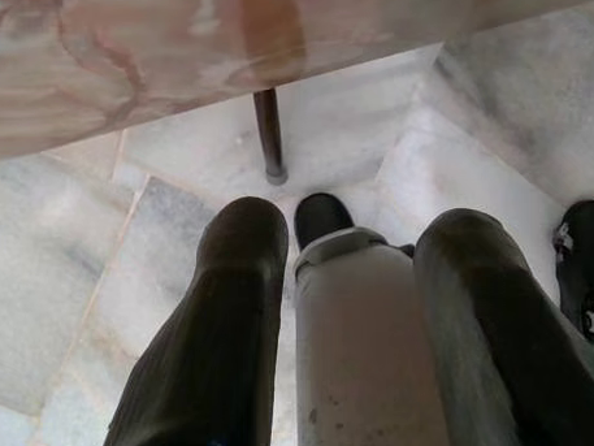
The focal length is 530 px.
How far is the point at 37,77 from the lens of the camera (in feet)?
0.861

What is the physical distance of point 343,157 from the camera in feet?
2.071

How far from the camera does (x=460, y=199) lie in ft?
2.069

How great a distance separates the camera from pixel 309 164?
0.633 metres

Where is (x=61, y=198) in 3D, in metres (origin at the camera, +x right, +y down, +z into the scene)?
(-0.286, -0.030, 0.647)

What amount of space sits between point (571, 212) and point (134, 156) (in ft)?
1.727

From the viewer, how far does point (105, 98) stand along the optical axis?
0.320m

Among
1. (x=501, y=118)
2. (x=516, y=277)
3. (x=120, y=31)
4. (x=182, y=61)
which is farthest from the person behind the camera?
(x=501, y=118)

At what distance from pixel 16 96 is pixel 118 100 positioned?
0.062 m

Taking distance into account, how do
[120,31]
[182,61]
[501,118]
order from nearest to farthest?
[120,31]
[182,61]
[501,118]

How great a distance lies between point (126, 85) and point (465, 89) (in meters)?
0.444

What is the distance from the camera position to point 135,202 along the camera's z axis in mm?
642

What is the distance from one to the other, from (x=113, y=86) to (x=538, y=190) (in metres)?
0.514

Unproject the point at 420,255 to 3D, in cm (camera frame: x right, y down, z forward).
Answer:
(2.5, 0.7, 10.6)

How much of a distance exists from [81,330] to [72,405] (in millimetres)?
94

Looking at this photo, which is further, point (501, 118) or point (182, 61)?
point (501, 118)

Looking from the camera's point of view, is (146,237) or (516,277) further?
(146,237)

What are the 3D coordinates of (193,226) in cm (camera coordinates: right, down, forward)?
(-12.6, 0.5, 64.0)

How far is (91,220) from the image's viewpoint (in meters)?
0.646

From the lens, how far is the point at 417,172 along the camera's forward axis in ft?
2.068

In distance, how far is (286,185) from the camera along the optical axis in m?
0.635

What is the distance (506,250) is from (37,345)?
689 millimetres
